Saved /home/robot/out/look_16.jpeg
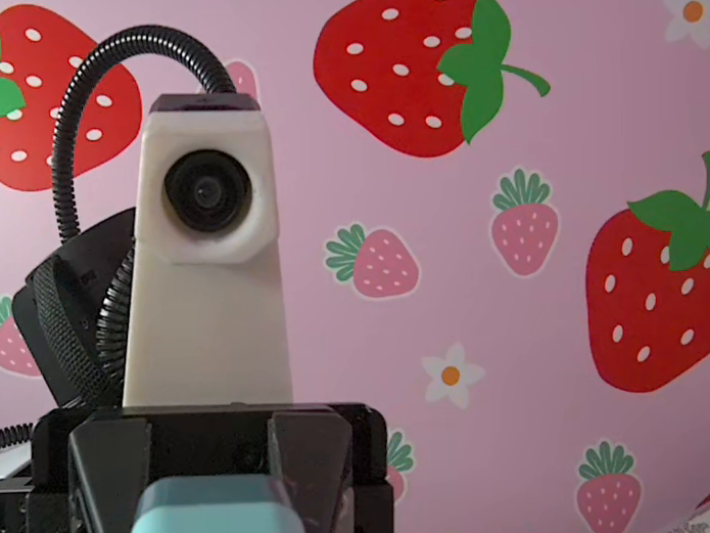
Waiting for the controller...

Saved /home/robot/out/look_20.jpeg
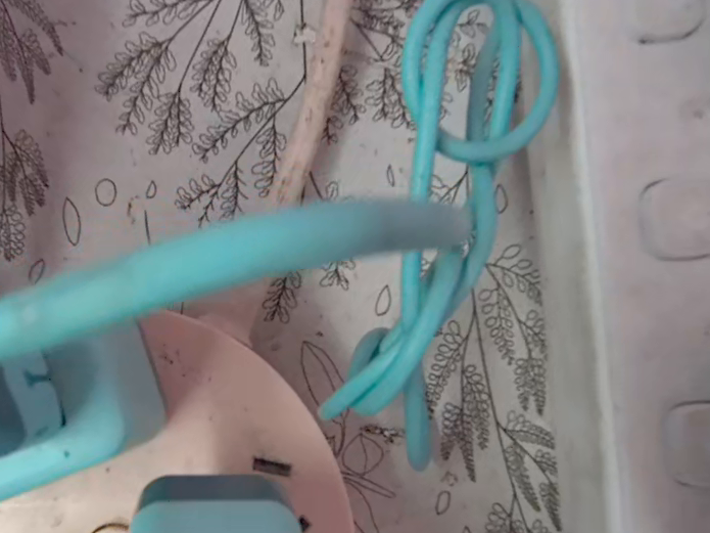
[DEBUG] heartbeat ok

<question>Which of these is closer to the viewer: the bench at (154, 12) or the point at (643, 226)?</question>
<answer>the point at (643, 226)</answer>
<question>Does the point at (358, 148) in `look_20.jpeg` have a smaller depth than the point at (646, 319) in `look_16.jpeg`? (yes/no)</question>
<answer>yes</answer>
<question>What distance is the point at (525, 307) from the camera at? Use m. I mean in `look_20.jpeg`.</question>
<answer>0.180 metres</answer>
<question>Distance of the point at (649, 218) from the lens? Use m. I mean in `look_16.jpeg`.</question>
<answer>0.756 metres</answer>
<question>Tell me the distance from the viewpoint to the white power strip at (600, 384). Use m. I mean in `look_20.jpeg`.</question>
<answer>0.150 metres</answer>
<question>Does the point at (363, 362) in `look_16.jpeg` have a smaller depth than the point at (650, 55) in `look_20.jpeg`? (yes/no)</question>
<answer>no</answer>
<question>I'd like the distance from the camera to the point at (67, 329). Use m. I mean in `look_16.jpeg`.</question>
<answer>0.248 metres</answer>
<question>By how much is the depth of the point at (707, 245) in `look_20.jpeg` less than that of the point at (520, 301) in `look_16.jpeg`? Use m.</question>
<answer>0.584 metres</answer>
